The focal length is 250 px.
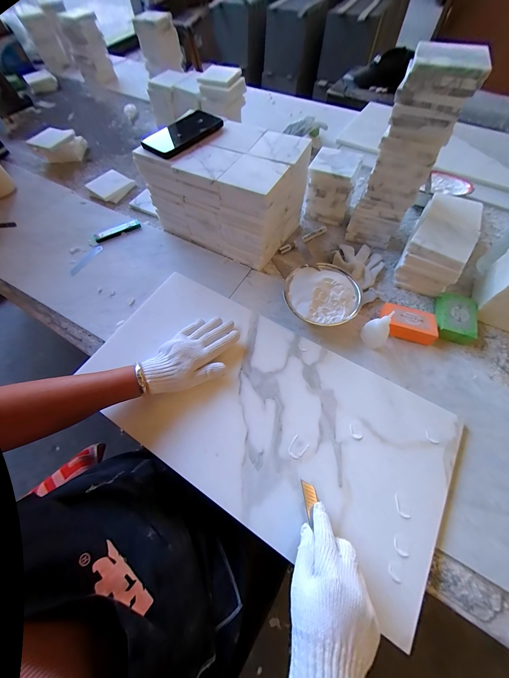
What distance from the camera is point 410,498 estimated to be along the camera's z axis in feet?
1.14

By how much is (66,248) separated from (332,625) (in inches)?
32.44

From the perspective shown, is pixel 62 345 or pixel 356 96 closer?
pixel 356 96

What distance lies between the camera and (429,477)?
0.36 metres

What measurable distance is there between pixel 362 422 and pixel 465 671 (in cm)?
118.0

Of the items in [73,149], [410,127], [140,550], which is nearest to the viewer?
[140,550]

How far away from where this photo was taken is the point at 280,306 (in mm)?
512

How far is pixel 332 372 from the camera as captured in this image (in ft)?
1.44

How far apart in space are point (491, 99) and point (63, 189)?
171.1 cm

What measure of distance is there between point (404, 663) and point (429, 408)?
3.663 feet

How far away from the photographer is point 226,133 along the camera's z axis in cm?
52.0

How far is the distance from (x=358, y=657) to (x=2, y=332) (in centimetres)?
231.6

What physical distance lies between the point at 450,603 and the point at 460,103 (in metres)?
0.71

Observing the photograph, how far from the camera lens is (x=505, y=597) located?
0.32 meters

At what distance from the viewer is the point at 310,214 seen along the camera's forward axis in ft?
2.13

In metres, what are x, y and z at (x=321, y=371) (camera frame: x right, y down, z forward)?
(0.120, 0.059, 0.438)

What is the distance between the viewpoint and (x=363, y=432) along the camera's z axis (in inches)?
15.45

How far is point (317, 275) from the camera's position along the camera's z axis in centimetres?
49.4

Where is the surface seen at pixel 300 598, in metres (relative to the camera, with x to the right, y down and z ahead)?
(0.048, 0.270, 0.256)

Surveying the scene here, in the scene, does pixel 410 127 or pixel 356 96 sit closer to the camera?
pixel 410 127

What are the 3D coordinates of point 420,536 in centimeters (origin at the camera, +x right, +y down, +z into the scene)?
(22.3, 26.6, 33.0)

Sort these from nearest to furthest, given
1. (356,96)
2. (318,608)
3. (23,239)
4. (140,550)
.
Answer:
(318,608)
(140,550)
(23,239)
(356,96)

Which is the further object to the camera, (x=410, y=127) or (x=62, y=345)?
(x=62, y=345)
